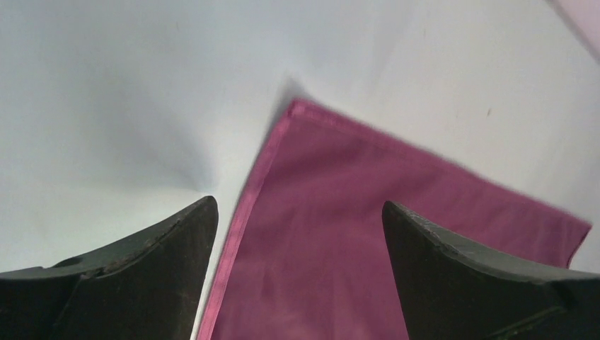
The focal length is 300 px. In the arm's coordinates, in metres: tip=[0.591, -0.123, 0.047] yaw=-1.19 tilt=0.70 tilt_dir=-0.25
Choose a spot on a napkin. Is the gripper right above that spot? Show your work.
Napkin: pixel (343, 205)
Where the gripper would land: (281, 192)
Offset right in the picture ≈ 0.040 m
Offset up in the picture ≈ -0.017 m
Picture right, in the arm's axes = (cos(yaw), sin(yaw)) = (cos(-1.19), sin(-1.19)) = (0.372, -0.928)
Picture up, in the arm's axes = (-sin(yaw), cos(yaw)) = (0.928, 0.372)
Move = offset right · picture right + offset up · picture up = 0.040 · (0.372, -0.928) + (-0.017) · (0.928, 0.372) = (-0.001, -0.043) m
Goal = tip + move = (0.591, -0.123) + (-0.001, -0.043) = (0.590, -0.166) m
Distance to move = √((-0.001)² + (-0.043)²) = 0.043 m
Lined up (within 0.02 m)? 0.043 ≥ 0.02, so no
